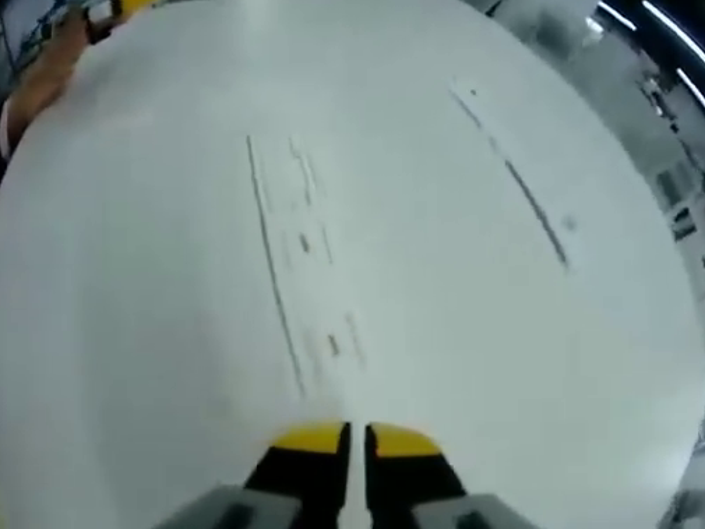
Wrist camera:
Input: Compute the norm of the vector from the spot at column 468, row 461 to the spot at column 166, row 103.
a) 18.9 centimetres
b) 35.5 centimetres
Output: b
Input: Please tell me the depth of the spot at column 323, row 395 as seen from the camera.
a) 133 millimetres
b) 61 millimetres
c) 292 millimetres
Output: a
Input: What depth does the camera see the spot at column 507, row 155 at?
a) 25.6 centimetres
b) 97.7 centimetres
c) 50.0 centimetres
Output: a
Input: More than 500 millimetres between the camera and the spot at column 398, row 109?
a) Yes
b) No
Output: b
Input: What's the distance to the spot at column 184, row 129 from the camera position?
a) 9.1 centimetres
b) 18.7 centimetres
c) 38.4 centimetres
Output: b
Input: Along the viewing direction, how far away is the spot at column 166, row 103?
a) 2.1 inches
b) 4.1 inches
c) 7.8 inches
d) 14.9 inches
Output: c
